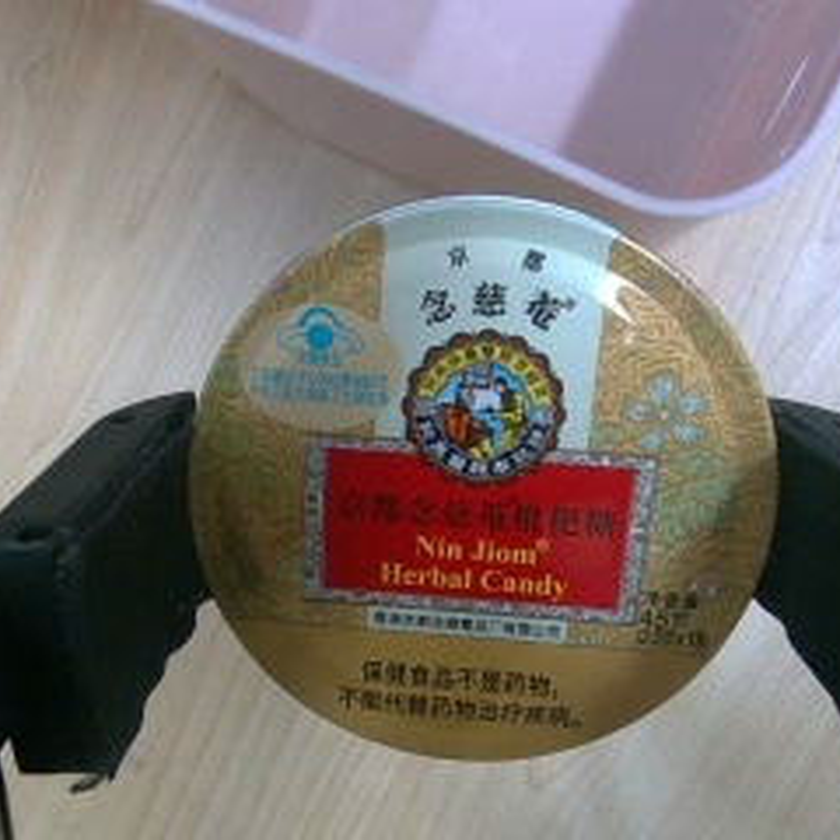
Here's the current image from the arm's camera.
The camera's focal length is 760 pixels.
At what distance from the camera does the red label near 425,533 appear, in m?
0.087 meters
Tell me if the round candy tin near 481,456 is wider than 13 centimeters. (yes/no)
no
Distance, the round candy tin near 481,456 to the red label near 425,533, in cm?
1.1 centimeters
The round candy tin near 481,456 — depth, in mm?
84 millimeters
